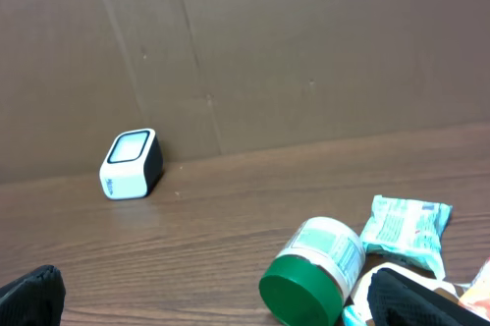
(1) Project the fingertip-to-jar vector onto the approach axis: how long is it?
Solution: 11.8 centimeters
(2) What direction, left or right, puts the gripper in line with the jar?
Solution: Right
